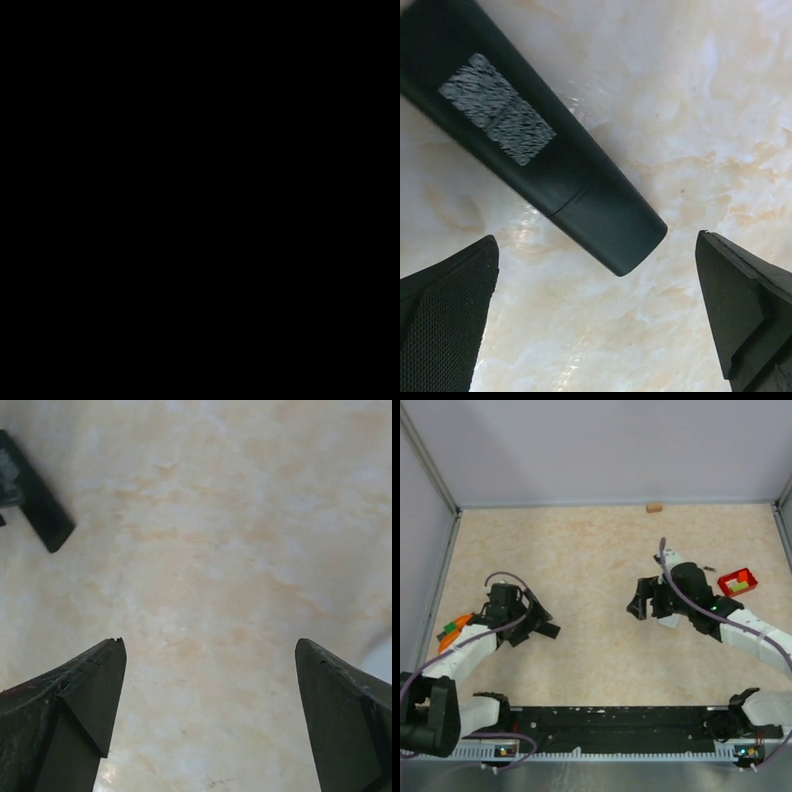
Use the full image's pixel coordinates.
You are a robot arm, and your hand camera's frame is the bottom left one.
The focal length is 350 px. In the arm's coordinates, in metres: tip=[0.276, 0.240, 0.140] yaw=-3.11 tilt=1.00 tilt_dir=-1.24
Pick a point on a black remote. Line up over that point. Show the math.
Black remote: pixel (29, 489)
Where the gripper would land: (279, 636)
Offset right in the image ≈ -0.252 m
Offset up in the image ≈ 0.143 m
Image right, in the arm's axes = (cos(yaw), sin(yaw)) = (cos(-3.11), sin(-3.11)) = (-1.000, -0.032)
Image up, in the arm's axes = (-sin(yaw), cos(yaw)) = (0.032, -1.000)
Move = offset right × image right + offset up × image up = -0.252 × (-1.000, -0.032) + 0.143 × (0.032, -1.000) = (0.257, -0.135) m
Goal = tip + move = (0.276, 0.240) + (0.257, -0.135) = (0.533, 0.105) m
Length of the move = √(0.257² + (-0.135)²) = 0.290 m
Lined up to begin with (within 0.02 m)? 0.290 ≥ 0.02, so no
